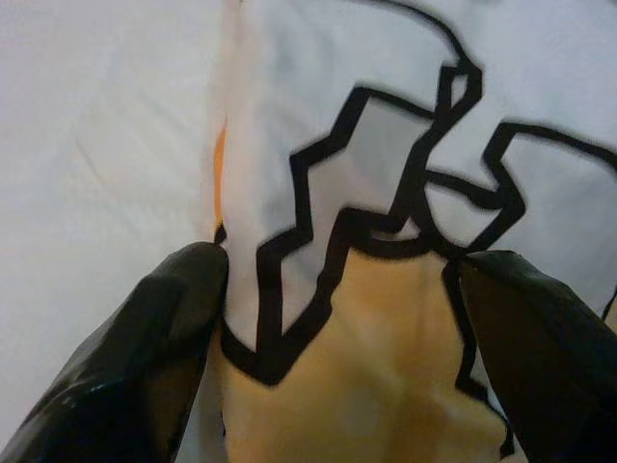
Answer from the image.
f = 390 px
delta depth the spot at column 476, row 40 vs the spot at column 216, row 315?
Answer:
3.1 cm.
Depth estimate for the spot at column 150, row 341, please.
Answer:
6.2 cm.
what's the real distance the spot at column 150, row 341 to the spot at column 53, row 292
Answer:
6.7 cm.
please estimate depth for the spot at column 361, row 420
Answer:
9.1 cm.
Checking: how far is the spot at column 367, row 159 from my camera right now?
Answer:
10.5 cm.
